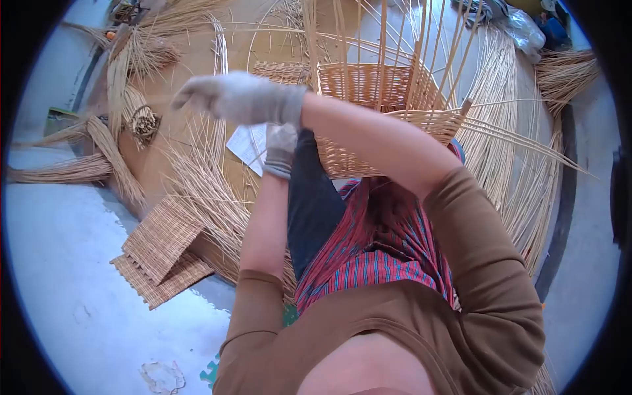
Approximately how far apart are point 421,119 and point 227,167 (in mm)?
827

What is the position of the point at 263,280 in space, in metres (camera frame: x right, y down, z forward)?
(-0.097, 0.152, 0.338)

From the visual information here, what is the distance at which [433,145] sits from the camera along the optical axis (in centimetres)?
19.5

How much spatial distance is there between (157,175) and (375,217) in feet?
3.970

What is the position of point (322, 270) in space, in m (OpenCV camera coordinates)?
(0.013, 0.172, 0.456)

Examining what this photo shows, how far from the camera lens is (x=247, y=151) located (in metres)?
0.859

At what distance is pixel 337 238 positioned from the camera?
46.5cm

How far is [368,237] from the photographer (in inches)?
20.92

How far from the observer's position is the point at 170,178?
2.914ft

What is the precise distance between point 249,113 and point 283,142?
0.149 metres

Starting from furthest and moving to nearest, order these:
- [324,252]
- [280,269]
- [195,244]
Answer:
[195,244], [324,252], [280,269]

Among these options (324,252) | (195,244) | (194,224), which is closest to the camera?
(324,252)

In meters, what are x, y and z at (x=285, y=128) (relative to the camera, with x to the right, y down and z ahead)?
(-0.056, -0.124, 0.351)

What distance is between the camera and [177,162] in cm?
89.1

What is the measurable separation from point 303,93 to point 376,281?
354 millimetres

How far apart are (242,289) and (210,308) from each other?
558 millimetres

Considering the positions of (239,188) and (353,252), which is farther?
(239,188)

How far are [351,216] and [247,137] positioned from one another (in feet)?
2.041

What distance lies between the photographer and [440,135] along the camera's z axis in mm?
369

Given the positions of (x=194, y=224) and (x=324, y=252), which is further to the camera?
(x=194, y=224)

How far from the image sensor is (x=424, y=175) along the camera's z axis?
21.6 centimetres

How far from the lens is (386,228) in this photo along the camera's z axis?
1.747ft

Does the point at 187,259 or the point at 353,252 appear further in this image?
the point at 187,259
